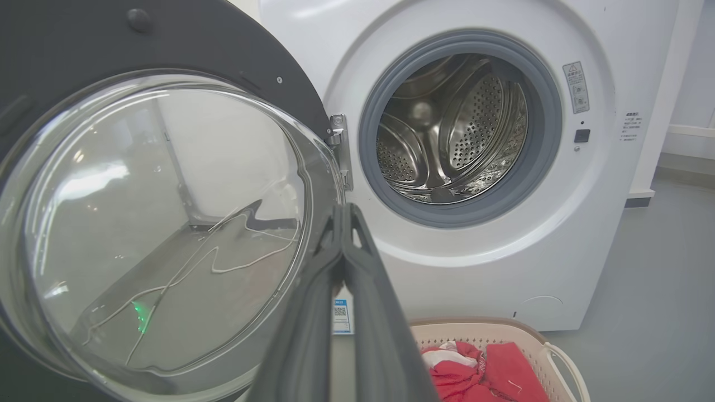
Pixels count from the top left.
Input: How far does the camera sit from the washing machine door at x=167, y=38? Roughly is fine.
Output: About 9 inches.
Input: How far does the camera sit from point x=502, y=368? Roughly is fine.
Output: About 20 inches.
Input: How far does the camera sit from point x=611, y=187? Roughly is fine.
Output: About 18 inches.
